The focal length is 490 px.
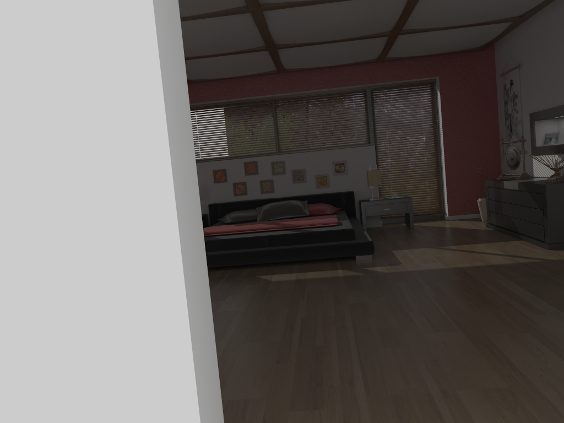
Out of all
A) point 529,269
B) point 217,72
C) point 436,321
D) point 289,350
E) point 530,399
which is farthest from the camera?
point 217,72

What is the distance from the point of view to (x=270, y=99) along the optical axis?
296 inches

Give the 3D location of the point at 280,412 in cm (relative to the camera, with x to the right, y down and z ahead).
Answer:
(-1, 81, 196)

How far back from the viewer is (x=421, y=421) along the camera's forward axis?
1.79m

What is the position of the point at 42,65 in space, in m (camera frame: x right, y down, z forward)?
(-0.50, -0.30, 1.01)

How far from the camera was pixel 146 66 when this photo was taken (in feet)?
3.25

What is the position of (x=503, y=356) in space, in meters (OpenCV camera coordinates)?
(1.04, 0.68, 2.29)

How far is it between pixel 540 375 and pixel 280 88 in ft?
19.4

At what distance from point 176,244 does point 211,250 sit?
13.6 feet

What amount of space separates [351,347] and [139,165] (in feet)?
6.18

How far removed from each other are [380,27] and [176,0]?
4.45 m

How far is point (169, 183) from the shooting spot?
1.01 meters

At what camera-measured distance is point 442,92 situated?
7096 mm

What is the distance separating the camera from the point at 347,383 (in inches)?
85.2

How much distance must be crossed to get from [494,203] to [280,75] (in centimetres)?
351

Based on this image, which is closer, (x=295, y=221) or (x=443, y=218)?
(x=295, y=221)

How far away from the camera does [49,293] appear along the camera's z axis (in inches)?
41.5

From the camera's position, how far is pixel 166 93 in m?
1.02

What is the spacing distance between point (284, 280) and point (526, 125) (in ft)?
12.9

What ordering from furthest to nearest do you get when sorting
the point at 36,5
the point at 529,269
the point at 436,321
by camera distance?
the point at 529,269, the point at 436,321, the point at 36,5

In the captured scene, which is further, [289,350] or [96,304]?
[289,350]

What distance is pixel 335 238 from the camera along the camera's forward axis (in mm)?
5006

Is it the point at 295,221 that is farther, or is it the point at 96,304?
the point at 295,221
